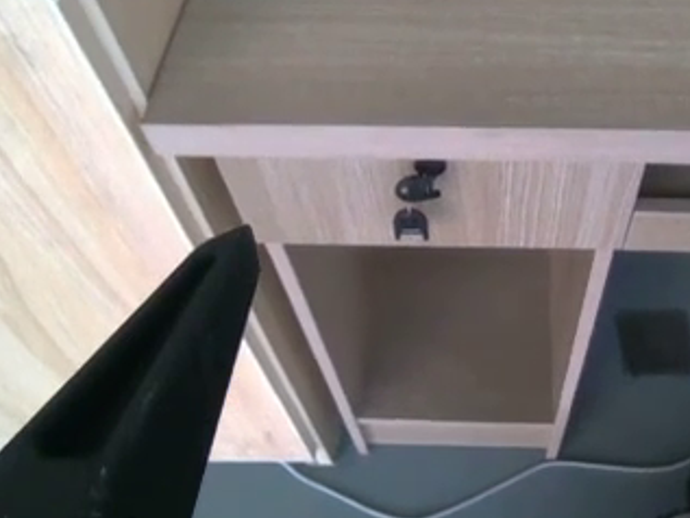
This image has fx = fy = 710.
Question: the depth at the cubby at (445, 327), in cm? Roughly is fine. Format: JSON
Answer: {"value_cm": 97}

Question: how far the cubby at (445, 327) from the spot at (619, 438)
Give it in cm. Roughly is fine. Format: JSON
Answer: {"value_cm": 29}

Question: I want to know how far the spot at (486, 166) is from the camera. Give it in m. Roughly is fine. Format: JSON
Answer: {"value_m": 0.45}

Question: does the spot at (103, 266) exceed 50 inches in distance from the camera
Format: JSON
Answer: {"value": false}

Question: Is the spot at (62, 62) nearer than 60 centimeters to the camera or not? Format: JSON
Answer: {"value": true}

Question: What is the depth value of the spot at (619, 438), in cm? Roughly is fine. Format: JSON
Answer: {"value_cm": 95}

